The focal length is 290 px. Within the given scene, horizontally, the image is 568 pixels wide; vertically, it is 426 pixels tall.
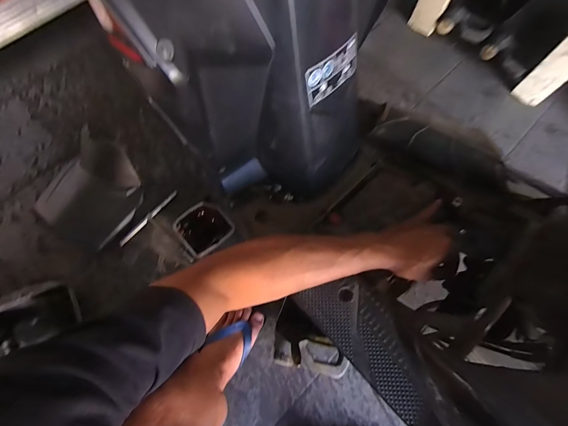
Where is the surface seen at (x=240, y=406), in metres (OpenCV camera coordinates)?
(-0.097, 0.430, 0.651)

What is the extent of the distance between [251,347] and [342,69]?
581 mm

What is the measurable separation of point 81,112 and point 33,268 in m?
0.480

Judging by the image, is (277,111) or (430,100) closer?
(277,111)

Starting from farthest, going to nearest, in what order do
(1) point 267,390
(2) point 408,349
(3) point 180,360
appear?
(1) point 267,390 → (2) point 408,349 → (3) point 180,360

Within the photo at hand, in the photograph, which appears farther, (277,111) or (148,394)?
(277,111)

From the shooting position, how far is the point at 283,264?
0.367 metres

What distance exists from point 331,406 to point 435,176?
540 millimetres

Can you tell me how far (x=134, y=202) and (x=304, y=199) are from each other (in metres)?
0.513

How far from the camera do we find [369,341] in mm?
395

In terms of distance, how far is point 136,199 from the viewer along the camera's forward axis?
2.549 ft

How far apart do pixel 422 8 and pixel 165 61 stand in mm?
1047

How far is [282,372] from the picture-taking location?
2.196ft

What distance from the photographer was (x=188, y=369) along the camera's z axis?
0.935 ft

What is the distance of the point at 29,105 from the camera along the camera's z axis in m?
0.878

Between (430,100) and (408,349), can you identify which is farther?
(430,100)

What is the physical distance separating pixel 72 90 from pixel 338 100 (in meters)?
0.951

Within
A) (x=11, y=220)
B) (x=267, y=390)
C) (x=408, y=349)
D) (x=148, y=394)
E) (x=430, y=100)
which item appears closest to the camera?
(x=148, y=394)

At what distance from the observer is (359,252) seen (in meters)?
0.394

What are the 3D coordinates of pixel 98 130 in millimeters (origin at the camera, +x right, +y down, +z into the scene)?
(-546, -244, 862)

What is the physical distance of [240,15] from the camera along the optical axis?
0.848 ft

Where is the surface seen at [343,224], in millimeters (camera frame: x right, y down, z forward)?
(100, 18, 488)

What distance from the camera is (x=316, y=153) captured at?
1.413ft
